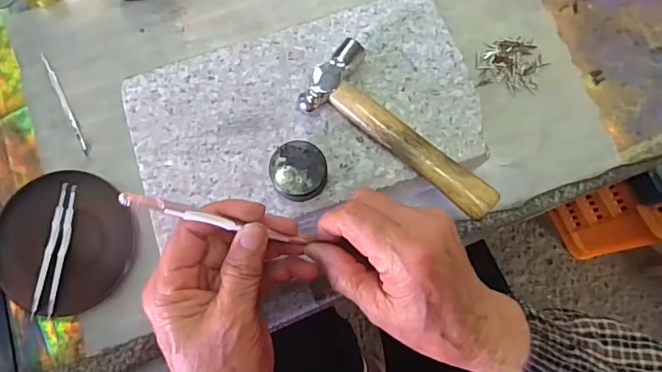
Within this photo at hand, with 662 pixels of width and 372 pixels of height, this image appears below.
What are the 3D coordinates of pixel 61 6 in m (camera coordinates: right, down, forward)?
(-0.250, -0.166, 0.453)

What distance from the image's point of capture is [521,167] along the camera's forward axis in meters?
0.419

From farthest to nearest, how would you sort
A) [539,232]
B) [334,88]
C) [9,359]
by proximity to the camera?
[539,232] > [9,359] > [334,88]

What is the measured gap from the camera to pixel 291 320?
40.4 centimetres

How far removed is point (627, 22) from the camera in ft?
1.489

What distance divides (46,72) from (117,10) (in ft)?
0.279

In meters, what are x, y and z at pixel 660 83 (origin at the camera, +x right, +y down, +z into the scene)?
(0.297, -0.093, 0.440)

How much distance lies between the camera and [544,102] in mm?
436

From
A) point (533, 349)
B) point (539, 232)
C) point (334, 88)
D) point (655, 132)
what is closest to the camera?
point (533, 349)

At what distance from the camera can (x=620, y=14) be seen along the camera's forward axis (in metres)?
0.455

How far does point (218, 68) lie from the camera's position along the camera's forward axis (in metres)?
0.359

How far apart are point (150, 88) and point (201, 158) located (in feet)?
0.219

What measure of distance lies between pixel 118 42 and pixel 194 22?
0.070m

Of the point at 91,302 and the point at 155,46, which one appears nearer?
the point at 91,302

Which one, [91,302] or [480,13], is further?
[480,13]

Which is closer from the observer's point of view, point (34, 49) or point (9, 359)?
point (9, 359)

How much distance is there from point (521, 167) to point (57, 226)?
1.280ft

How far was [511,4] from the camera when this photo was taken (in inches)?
18.02

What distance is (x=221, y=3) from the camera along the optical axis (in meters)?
0.459

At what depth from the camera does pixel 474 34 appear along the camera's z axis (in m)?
0.452

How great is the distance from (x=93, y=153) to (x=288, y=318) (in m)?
0.220

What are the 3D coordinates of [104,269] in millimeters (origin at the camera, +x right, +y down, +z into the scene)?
(-182, 67, 392)

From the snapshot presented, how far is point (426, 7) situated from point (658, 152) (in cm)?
24.2
